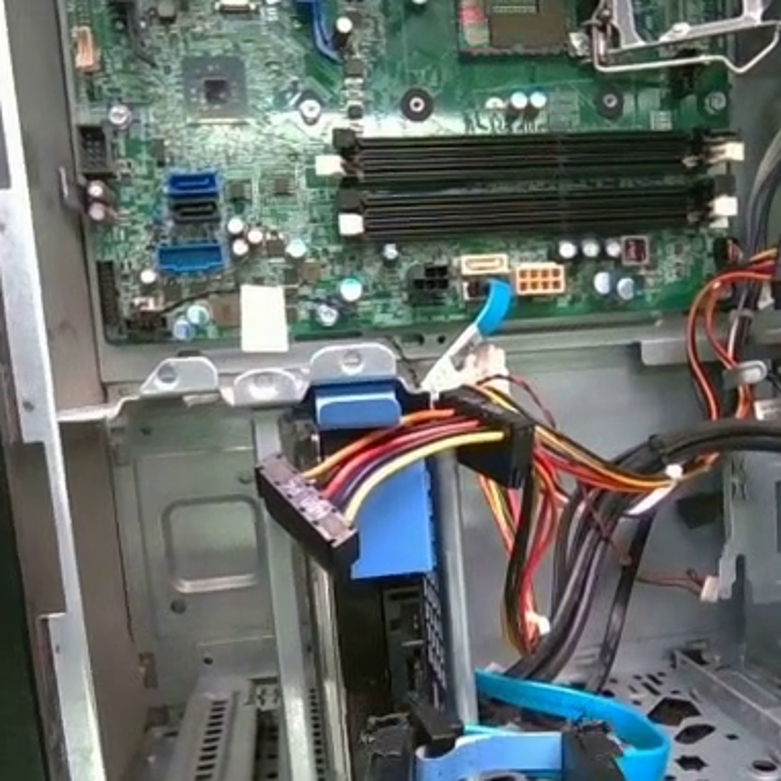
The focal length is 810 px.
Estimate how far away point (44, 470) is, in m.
0.15
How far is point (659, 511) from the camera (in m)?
0.35
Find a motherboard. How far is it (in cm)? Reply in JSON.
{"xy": [329, 148], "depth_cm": 30.0}
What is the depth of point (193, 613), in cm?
32.3
